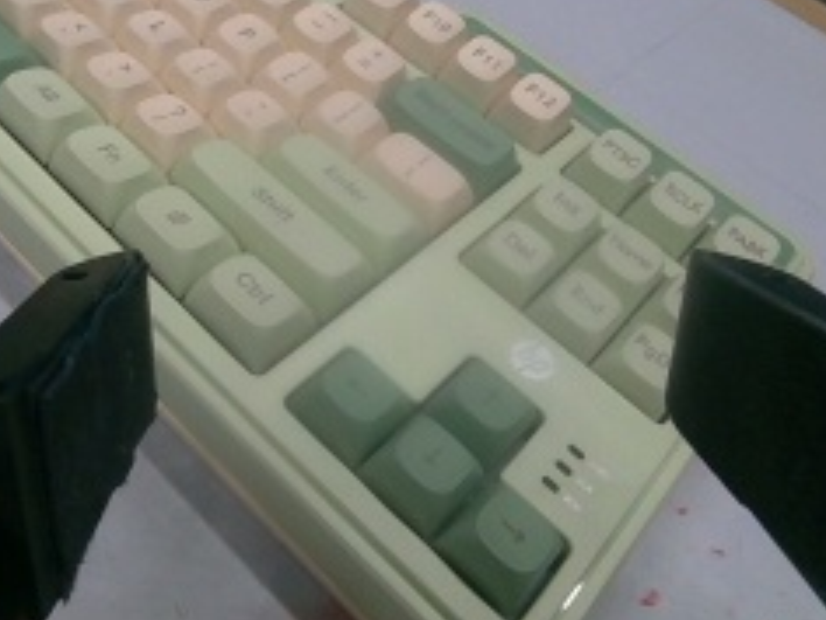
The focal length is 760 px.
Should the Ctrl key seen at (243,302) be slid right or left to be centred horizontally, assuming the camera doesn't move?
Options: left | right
right
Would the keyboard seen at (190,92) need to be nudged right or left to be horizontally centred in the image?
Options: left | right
right
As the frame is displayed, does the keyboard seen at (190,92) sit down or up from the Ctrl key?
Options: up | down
up
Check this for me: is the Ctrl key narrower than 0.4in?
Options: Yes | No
No
